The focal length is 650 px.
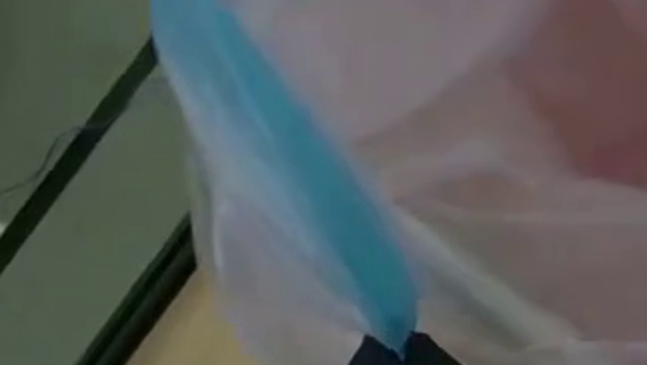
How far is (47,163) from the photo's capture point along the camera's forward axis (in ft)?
5.537

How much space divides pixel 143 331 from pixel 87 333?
112.2 cm

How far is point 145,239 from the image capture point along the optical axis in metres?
1.514

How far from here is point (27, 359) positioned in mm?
1467

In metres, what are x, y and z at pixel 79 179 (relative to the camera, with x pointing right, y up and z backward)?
(-0.606, 0.004, -1.638)

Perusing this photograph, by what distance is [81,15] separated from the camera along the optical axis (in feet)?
6.123

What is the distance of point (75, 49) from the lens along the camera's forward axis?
5.975 ft

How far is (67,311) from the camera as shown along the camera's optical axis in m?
1.491

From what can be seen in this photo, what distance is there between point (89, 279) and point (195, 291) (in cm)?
117.5

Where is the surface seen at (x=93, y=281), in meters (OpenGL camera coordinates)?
(-0.534, -0.232, -1.506)

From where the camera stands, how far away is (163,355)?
0.427 m

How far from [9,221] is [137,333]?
138.1cm

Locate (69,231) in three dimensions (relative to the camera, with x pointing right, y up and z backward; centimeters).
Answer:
(-61.5, -12.2, -158.3)

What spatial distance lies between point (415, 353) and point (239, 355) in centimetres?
33.8

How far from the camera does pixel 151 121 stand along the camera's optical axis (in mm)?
1652

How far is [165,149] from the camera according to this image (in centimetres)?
160.7
